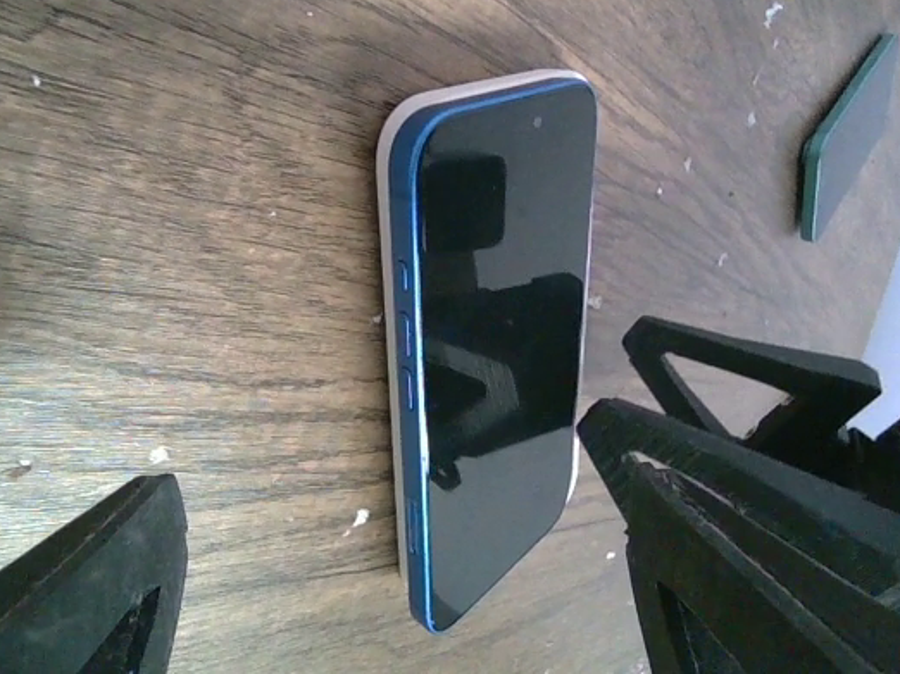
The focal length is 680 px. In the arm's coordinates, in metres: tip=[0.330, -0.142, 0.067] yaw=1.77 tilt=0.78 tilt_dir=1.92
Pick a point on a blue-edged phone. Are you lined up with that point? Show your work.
Blue-edged phone: pixel (485, 164)
Where the gripper would land if lowered straight down: (198, 373)
Gap right in the image ≈ 0.062 m
Gap up in the image ≈ 0.036 m
Image right, in the arm's axes = (cos(yaw), sin(yaw)) = (cos(1.77), sin(1.77)) = (-0.198, 0.980)
Image up, in the arm's axes = (-sin(yaw), cos(yaw)) = (-0.980, -0.198)
Move = gap right · image right + gap up · image up = 0.062 · (-0.198, 0.980) + 0.036 · (-0.980, -0.198) = (-0.048, 0.054) m
Goal = tip + move = (0.330, -0.142) + (-0.048, 0.054) = (0.282, -0.088) m
Distance to move = √((-0.048)² + 0.054²) = 0.072 m
Lined up (within 0.02 m)? 0.072 ≥ 0.02, so no
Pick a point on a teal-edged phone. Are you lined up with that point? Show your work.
Teal-edged phone: pixel (840, 143)
Where the gripper would land if lowered straight down: (198, 373)
Gap right in the image ≈ 0.399 m
Gap up in the image ≈ 0.001 m
Image right, in the arm's axes = (cos(yaw), sin(yaw)) = (cos(1.77), sin(1.77)) = (-0.198, 0.980)
Image up, in the arm's axes = (-sin(yaw), cos(yaw)) = (-0.980, -0.198)
Move = gap right · image right + gap up · image up = 0.399 · (-0.198, 0.980) + 0.001 · (-0.980, -0.198) = (-0.080, 0.391) m
Goal = tip + move = (0.330, -0.142) + (-0.080, 0.391) = (0.250, 0.249) m
Distance to move = √((-0.080)² + 0.391²) = 0.399 m
Lined up (within 0.02 m)? 0.399 ≥ 0.02, so no
